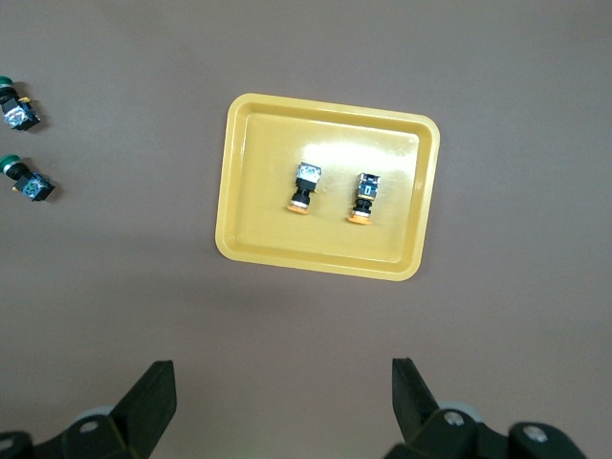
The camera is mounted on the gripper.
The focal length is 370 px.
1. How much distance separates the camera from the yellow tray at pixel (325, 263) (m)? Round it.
0.60 m
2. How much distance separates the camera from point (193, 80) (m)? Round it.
0.60 m
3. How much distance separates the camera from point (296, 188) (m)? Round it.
0.61 m
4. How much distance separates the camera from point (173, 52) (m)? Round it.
0.59 m
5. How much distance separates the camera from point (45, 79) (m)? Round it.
0.60 m
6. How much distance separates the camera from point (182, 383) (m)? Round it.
0.65 m
